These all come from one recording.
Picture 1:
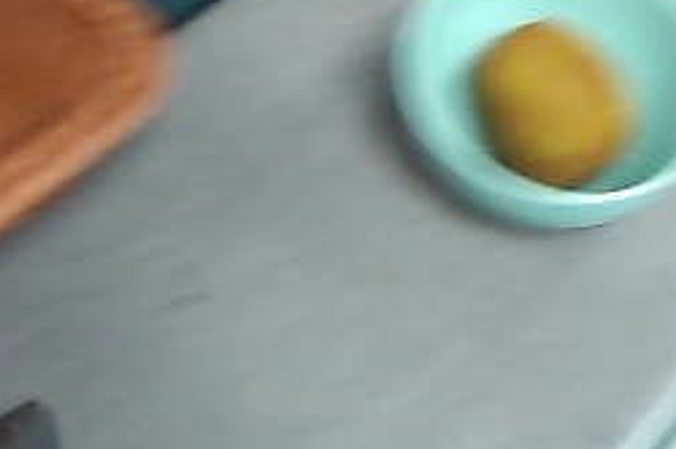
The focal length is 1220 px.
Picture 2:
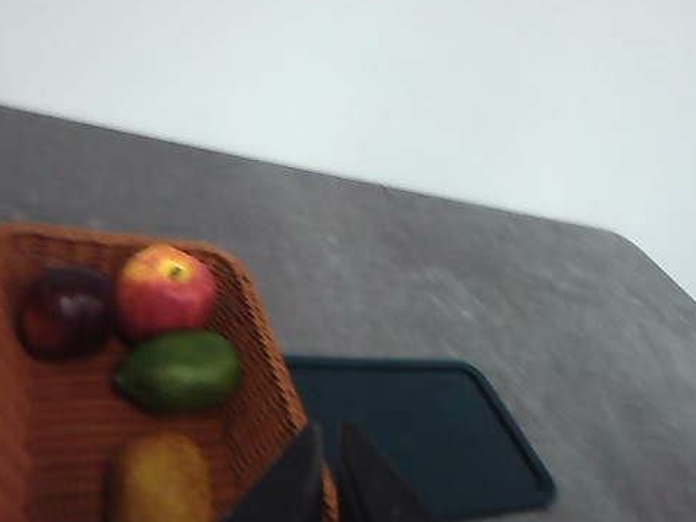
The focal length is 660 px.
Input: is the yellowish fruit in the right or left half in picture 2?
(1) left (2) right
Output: 1
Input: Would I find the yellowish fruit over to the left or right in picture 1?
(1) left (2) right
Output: 2
